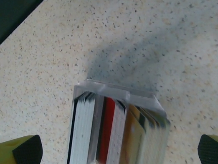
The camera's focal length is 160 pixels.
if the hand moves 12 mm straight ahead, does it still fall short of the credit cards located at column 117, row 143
yep
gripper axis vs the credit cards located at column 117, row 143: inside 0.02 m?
nope
